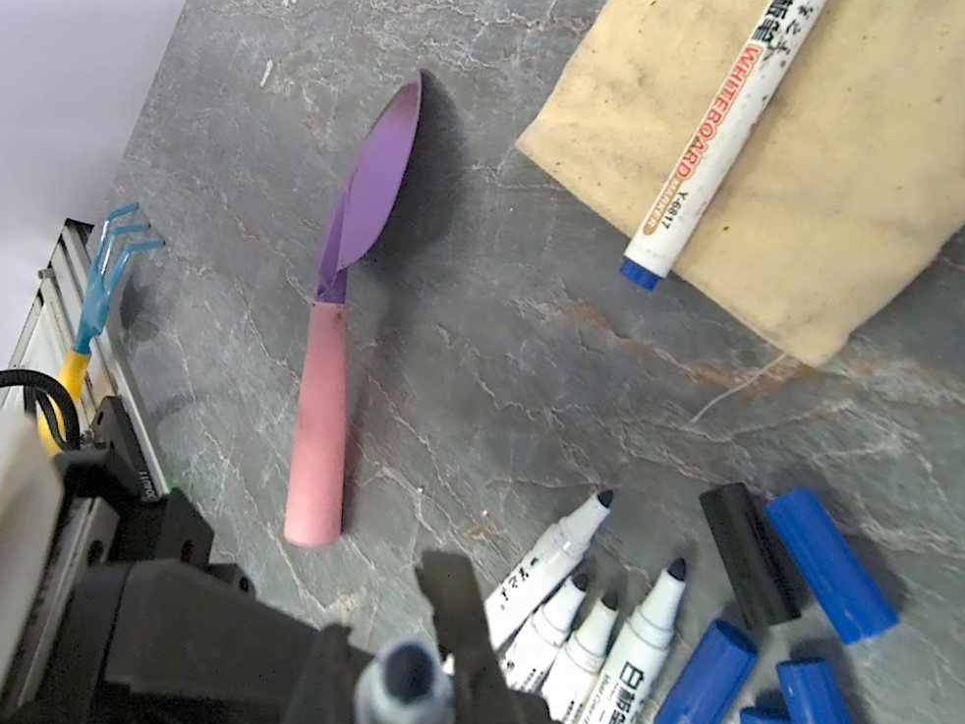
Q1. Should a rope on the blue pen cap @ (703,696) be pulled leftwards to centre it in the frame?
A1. yes

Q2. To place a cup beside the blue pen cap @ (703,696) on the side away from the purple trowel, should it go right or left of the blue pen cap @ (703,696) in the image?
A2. right

